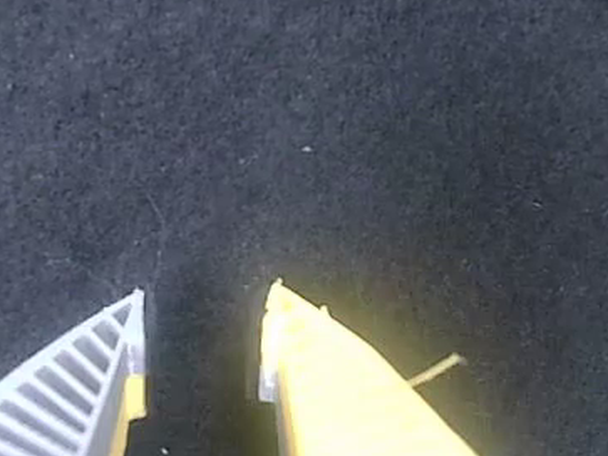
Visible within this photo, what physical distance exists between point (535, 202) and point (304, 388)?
0.077m

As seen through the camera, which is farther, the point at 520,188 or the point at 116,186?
the point at 520,188

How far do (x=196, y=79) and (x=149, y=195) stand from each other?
0.075 feet

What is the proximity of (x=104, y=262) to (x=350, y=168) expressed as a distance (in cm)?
5.0

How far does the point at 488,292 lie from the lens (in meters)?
0.158

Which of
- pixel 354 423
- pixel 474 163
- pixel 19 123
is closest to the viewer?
pixel 354 423

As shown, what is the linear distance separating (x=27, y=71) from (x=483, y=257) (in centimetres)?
9.4

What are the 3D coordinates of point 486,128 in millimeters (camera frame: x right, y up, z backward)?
(36, 20, -156)

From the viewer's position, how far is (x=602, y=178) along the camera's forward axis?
165 millimetres

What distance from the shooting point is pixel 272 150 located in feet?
0.467

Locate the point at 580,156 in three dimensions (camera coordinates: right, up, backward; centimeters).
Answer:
(5.6, 1.5, -16.3)

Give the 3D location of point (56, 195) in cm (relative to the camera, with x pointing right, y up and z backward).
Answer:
(-4.4, 0.6, -13.1)

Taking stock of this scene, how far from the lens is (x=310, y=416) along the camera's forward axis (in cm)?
9.9

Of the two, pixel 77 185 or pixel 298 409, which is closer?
pixel 298 409

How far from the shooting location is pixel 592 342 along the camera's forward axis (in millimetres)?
166

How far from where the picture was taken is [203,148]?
0.454ft

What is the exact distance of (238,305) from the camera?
0.142 meters

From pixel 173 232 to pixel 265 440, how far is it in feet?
0.142

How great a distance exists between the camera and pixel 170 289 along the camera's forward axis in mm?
138

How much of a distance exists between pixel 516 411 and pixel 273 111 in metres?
0.079

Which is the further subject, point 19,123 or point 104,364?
point 19,123

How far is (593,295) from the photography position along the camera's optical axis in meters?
0.166

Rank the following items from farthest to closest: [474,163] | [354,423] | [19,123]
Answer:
[474,163] → [19,123] → [354,423]
